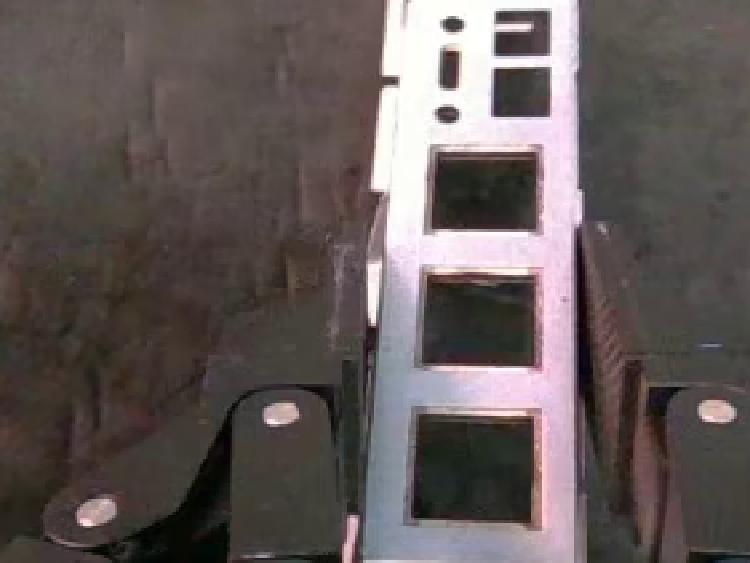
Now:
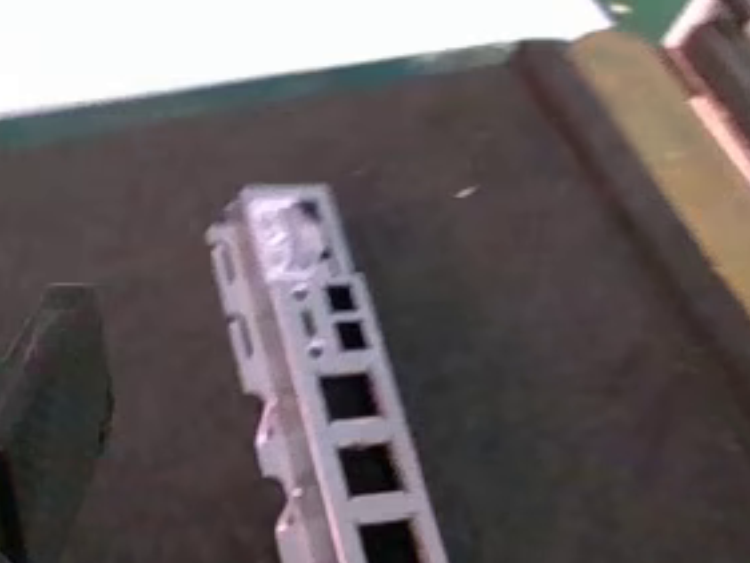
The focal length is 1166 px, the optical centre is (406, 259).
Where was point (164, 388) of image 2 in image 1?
[267, 137]
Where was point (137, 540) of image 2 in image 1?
[133, 333]
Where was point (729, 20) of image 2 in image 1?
out of view
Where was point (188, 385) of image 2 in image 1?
[304, 149]
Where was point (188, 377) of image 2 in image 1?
[309, 139]
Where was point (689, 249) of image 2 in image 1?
out of view
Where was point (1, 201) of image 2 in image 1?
out of view
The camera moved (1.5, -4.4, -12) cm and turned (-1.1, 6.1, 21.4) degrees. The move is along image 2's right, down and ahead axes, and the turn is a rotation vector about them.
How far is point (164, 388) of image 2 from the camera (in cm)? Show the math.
Match in image 1: (267, 137)
Lens distortion: small
Without the rotation = (267, 137) rotated by (1.1, -6.1, -21.4) degrees = (101, 196)
Disparity in y = 196 - 388 = -192 px
Pixels from centre = 196 - 259 = -63 px
Depth = (focal length · move down - pixels from centre · move ahead) / disparity = (1166 · (-4.4) - (-63) · (-12)) / (-192) = (-5130.4 - 756) / (-192) = -5886.4 / (-192) = 30.7 cm
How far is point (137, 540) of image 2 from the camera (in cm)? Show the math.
Match in image 1: (133, 333)
Lens distortion: small
Without the rotation = (133, 333) rotated by (1.1, -6.1, -21.4) degrees = (45, 433)
Disparity in y = 433 - 540 = -107 px
Pixels from centre = 433 - 259 = 174 px
Depth = (focal length · move down - pixels from centre · move ahead) / disparity = (1166 · (-4.4) - 174 · (-12)) / (-107) = (-5130.4 - (-2088)) / (-107) = -3042.4 / (-107) = 28.4 cm
